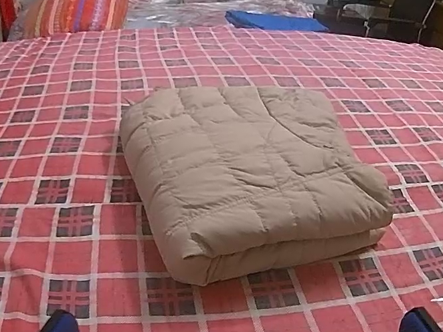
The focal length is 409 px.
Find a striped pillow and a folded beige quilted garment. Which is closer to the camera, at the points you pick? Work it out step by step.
Striped pillow: pixel (79, 6), depth: about 126.1 cm
Folded beige quilted garment: pixel (250, 176), depth: about 25.4 cm
Compare the depths: 25.4 < 126.1
Closer to the camera: folded beige quilted garment
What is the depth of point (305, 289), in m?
0.242
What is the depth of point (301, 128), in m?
0.312
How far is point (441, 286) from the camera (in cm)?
24.6
